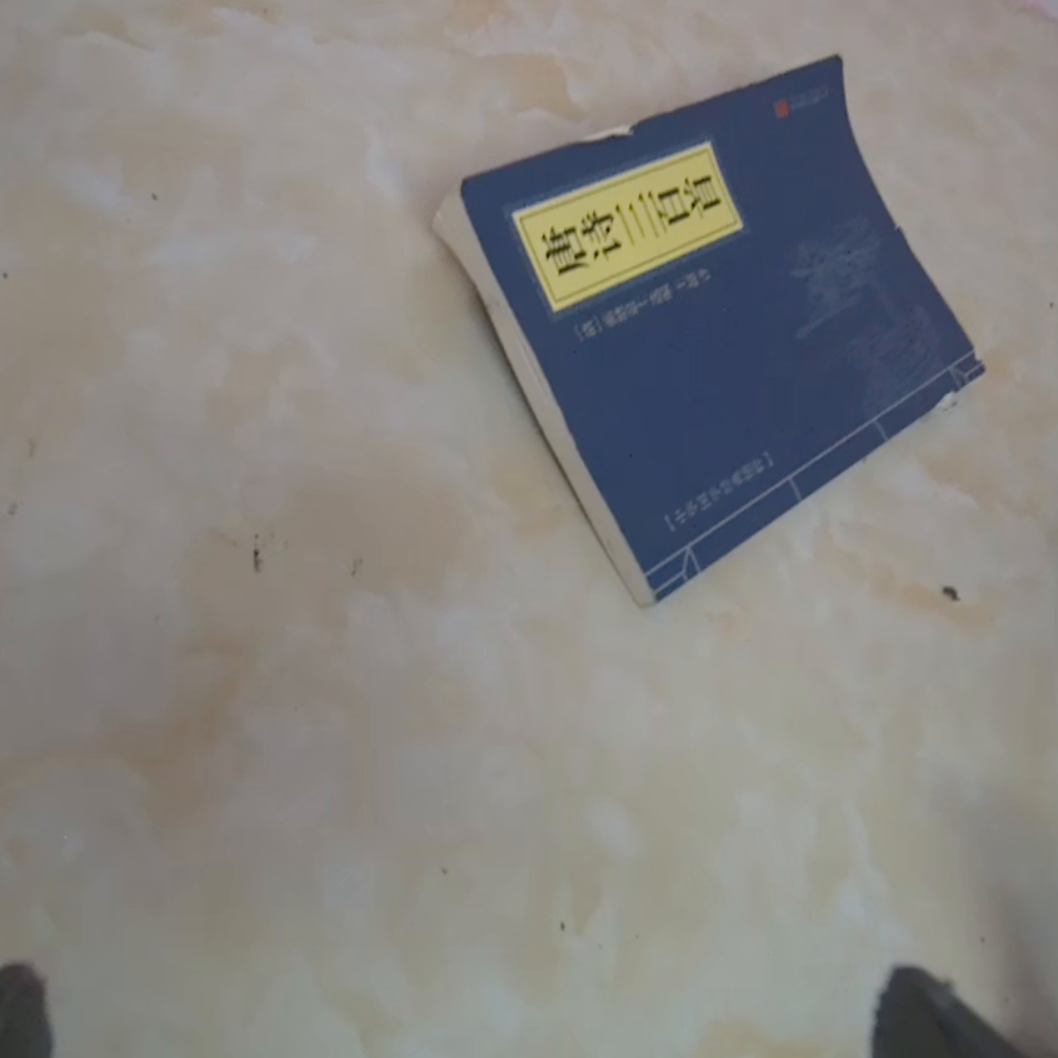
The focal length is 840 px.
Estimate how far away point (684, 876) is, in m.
0.230
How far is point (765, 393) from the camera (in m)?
0.280
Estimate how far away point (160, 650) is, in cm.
20.7
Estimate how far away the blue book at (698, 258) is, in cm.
26.4
